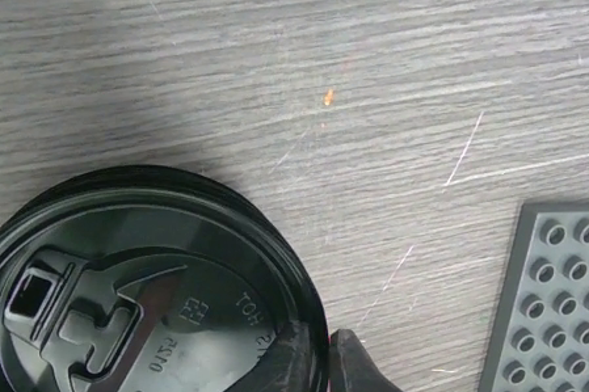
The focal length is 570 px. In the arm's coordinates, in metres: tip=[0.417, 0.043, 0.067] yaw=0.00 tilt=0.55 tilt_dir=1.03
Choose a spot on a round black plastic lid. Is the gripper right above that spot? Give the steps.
Round black plastic lid: at (108, 315)
Where the gripper would land: (273, 264)
Offset right in the picture ≈ -0.050 m
Offset up in the picture ≈ 0.011 m (as if seen from straight overhead; perspective puts the point's pixel below the landing spot)
Picture right, in the arm's axes = (cos(yaw), sin(yaw)) = (cos(0.00), sin(0.00)) = (1.000, 0.000)
Picture up, in the arm's axes = (-sin(yaw), cos(yaw)) = (0.000, 1.000)
Move = offset right × picture right + offset up × picture up = -0.050 × (1.000, 0.000) + 0.011 × (0.000, 1.000) = (-0.050, 0.011) m
Target = tip + move = (0.417, 0.043) + (-0.050, 0.011) = (0.367, 0.054) m
Length of the move = √((-0.050)² + 0.011²) = 0.051 m
Lined up (within 0.02 m)? 0.051 ≥ 0.02, so no
